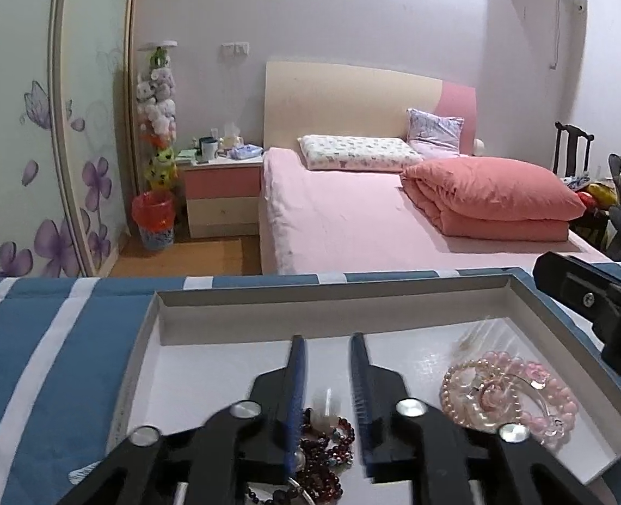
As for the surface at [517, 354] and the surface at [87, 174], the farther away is the surface at [87, 174].
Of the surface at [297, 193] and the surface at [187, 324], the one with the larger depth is the surface at [297, 193].
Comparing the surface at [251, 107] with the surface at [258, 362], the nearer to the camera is the surface at [258, 362].
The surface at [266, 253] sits 1.35 m from the camera.
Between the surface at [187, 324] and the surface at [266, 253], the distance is 1.11 m.
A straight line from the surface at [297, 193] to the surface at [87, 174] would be 1.05 m long.
